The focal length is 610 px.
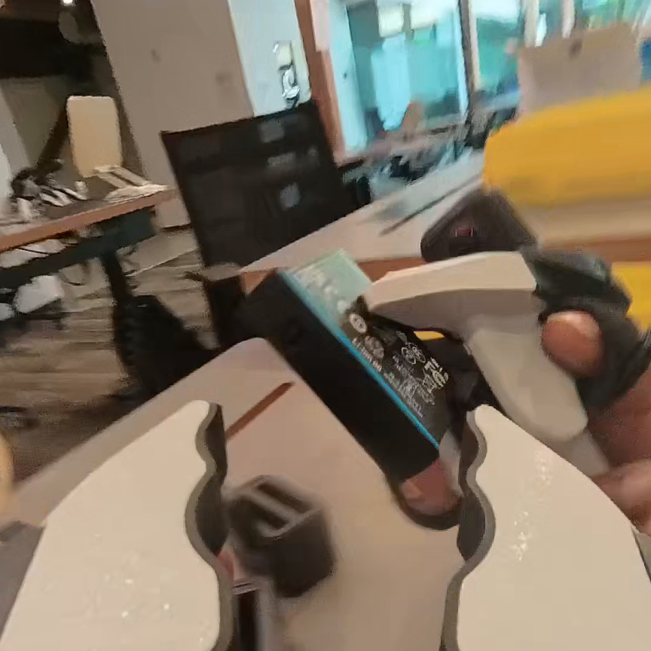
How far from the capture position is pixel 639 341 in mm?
184

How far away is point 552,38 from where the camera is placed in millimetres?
1430

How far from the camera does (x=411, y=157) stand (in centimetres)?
472.9

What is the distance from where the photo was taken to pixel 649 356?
0.600 ft

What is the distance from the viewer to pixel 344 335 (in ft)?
0.460

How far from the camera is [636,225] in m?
0.680

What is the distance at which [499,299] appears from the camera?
172 mm

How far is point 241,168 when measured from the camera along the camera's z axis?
173.1 cm
